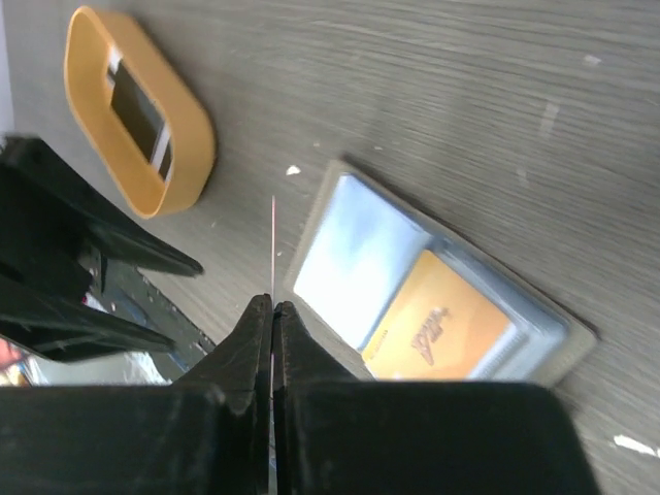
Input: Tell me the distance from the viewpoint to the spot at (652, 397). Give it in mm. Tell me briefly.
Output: Around 197 mm.
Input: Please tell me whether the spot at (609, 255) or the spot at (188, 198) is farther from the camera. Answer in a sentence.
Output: It's the spot at (188, 198).
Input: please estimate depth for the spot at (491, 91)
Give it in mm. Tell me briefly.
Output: Roughly 209 mm.
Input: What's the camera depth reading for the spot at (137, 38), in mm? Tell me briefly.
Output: Looks like 346 mm.
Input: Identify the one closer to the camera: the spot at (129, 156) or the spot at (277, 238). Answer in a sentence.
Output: It looks like the spot at (277, 238) is nearer.
